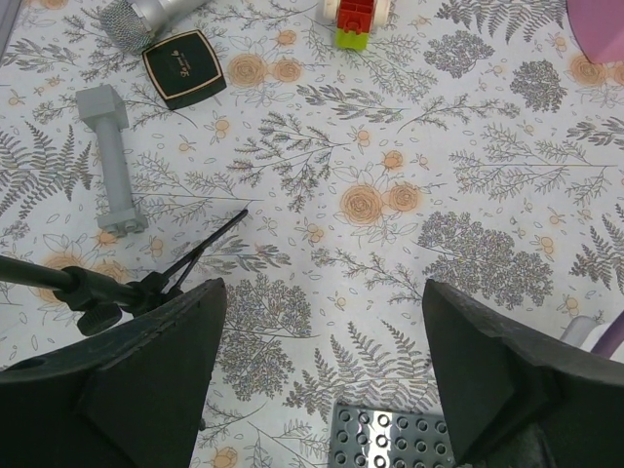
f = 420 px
(1) What is the remaining forward travel for the fingers to reach the black compact, in cm? Round it. Number only.
Solution: 31
(2) On which side, left or right, of the fingers is the black compact?
Solution: left
